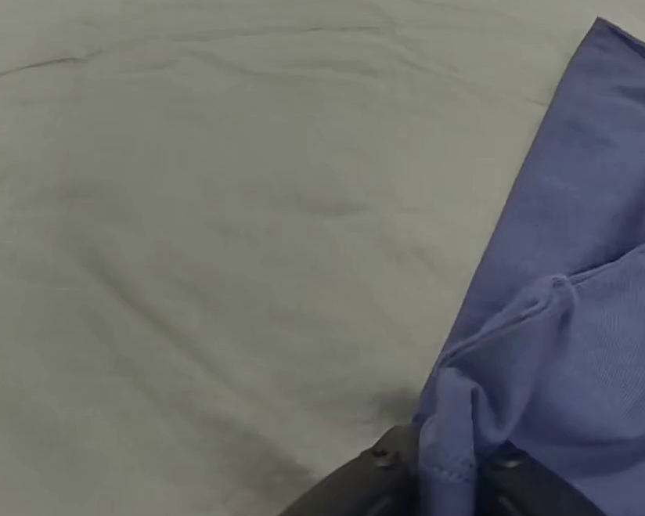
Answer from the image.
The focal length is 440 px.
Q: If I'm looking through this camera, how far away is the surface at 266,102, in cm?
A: About 25.4 cm
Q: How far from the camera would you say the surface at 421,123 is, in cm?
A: About 23.3 cm
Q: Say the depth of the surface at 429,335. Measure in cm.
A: About 16.4 cm
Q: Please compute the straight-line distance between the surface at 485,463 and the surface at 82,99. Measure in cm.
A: About 32.1 cm
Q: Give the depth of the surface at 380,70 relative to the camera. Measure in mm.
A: About 266 mm
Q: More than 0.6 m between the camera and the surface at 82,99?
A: No
